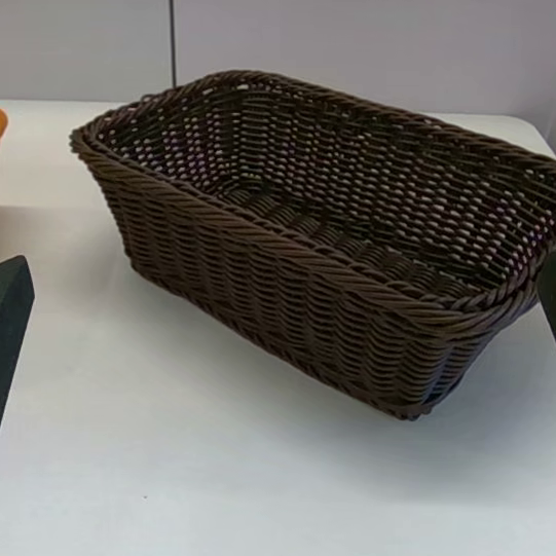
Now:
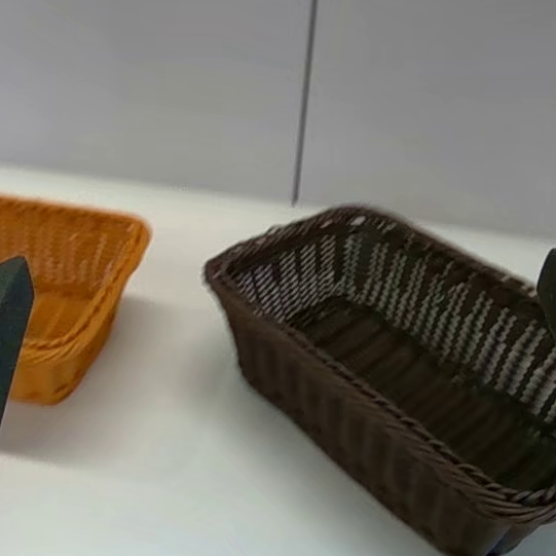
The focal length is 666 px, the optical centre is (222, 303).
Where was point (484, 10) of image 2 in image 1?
out of view
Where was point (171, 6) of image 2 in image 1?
out of view
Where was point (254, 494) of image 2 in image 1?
[160, 381]
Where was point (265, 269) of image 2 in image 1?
[144, 143]
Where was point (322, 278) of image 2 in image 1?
[211, 153]
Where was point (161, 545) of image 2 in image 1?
[54, 449]
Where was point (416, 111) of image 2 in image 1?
out of view
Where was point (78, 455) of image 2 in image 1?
out of view
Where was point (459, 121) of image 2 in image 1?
out of view
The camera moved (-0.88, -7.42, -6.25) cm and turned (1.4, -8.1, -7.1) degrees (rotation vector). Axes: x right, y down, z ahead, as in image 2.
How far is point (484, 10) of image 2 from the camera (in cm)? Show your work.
Same point in image 1: out of view, so can't triangulate
Depth by eye: about 57.2 cm
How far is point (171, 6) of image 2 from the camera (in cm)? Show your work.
Same point in image 1: out of view, so can't triangulate
Depth by eye: about 63.9 cm
